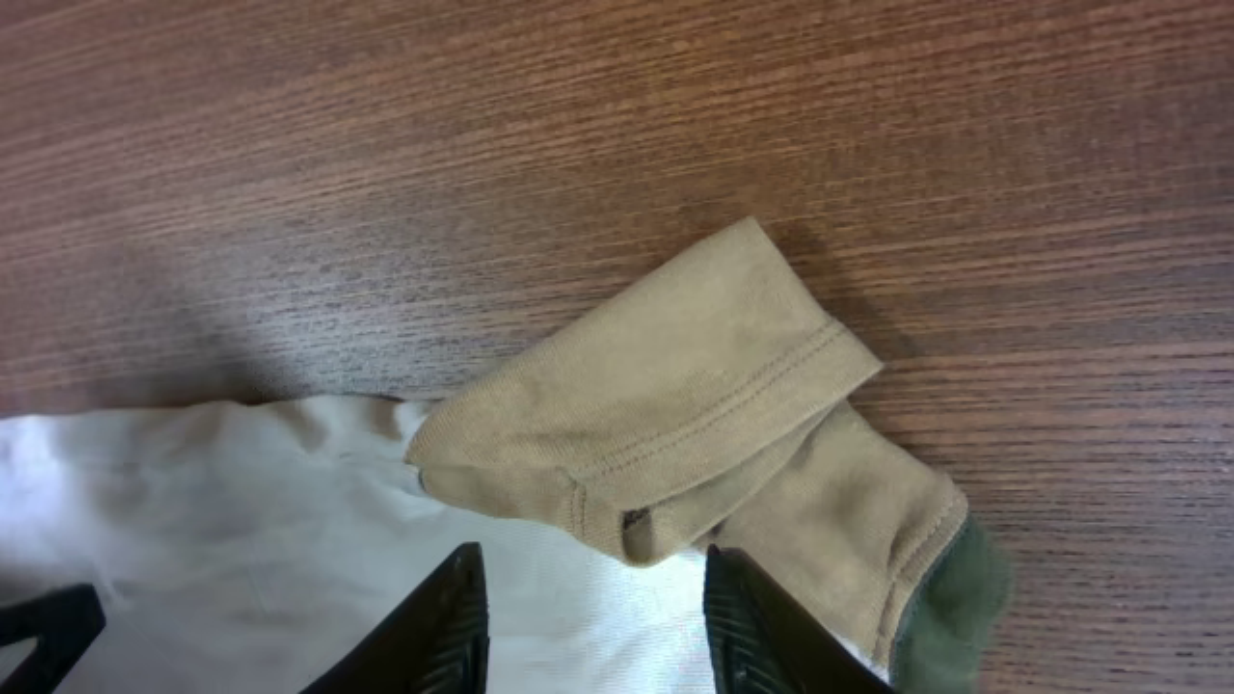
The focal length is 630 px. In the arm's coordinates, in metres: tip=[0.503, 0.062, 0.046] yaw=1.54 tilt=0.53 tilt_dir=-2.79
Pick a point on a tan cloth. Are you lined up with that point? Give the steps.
Tan cloth: at (662, 434)
Where the gripper would land: (655, 511)
Error right in the image ≈ 0.001 m
Error up in the image ≈ 0.017 m
Image right, in the arm's axes = (cos(yaw), sin(yaw)) = (cos(1.54), sin(1.54)) = (0.031, 1.000)
Image up, in the arm's axes = (-sin(yaw), cos(yaw)) = (-1.000, 0.031)
Move = error right × image right + error up × image up = 0.001 × (0.031, 1.000) + 0.017 × (-1.000, 0.031) = (-0.017, 0.002) m
Target = tip + move = (0.503, 0.062) + (-0.017, 0.002) = (0.486, 0.064) m
Length of the move = √((-0.017)² + 0.002²) = 0.017 m
Lined up (within 0.02 m)? 0.017 < 0.02, so yes
